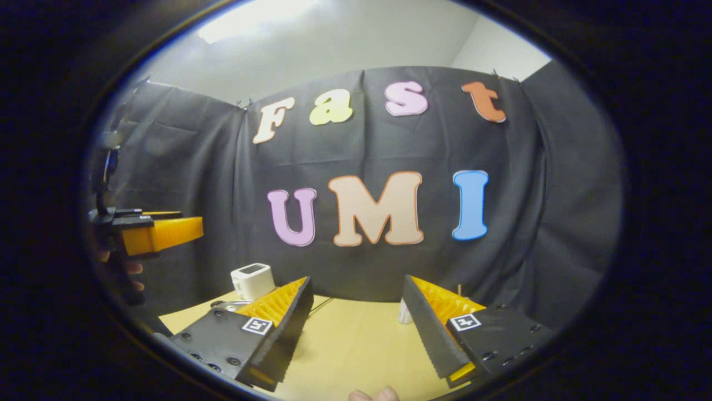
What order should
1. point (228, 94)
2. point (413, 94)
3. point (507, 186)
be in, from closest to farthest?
point (507, 186) < point (413, 94) < point (228, 94)

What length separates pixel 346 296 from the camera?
0.76 m

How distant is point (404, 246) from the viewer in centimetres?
68.3

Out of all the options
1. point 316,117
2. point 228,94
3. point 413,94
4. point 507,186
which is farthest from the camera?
point 228,94

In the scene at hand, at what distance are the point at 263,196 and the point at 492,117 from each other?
122.7 centimetres

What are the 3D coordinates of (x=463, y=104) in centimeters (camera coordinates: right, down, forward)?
(49.5, -53.1, 59.7)

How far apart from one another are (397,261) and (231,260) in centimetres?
94.9

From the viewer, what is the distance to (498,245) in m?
0.57

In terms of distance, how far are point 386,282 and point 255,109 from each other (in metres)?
1.41

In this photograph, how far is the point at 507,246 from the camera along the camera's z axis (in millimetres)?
553

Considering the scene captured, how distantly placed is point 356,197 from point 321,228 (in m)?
0.22

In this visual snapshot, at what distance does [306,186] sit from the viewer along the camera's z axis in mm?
783

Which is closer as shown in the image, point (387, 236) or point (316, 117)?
point (387, 236)

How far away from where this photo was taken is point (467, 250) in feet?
2.02

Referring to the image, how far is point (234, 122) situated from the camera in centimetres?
93.6

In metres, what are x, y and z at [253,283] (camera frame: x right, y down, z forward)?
(-0.473, 0.410, 0.648)

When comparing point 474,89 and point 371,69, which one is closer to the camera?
point 474,89

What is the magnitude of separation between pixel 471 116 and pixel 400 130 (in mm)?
358

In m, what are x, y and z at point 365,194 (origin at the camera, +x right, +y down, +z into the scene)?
(0.036, -0.049, 0.713)

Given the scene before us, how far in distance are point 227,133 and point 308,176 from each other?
31.14 inches

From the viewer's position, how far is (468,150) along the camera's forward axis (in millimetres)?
608

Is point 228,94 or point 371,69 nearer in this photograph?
point 371,69

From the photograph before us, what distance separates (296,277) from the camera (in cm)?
80.7
